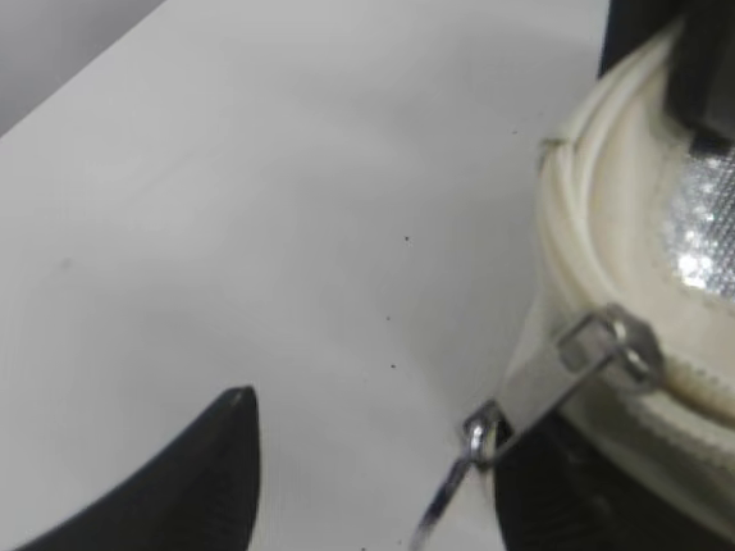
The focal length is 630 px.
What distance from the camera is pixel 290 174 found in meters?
0.304

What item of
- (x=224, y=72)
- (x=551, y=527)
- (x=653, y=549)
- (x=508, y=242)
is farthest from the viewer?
(x=224, y=72)

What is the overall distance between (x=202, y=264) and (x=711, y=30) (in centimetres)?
22.2

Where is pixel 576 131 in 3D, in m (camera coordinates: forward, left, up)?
(0.114, -0.038, 0.026)

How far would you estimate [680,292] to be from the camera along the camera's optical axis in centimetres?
9.8

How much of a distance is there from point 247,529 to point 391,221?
187mm

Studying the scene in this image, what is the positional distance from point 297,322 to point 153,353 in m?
0.061

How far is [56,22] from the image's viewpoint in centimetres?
35.9

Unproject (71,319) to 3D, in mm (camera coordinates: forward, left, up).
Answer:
(276, 129, -19)

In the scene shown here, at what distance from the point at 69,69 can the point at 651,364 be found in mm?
384

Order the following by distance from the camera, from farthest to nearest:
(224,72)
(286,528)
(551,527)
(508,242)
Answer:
1. (224,72)
2. (508,242)
3. (286,528)
4. (551,527)

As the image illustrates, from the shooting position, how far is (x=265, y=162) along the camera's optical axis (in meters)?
0.310

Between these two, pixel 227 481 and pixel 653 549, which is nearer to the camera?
pixel 653 549

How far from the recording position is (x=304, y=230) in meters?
0.286

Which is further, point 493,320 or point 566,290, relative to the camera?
point 493,320

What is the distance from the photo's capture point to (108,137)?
0.333 metres

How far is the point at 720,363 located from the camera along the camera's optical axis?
0.091 meters

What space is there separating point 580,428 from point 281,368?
16.1cm

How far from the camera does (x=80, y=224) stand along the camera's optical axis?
0.304 meters

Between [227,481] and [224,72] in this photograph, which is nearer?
[227,481]

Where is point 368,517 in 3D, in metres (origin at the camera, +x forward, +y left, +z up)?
(0.219, 0.000, -0.082)

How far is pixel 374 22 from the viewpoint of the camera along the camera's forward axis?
35.4cm
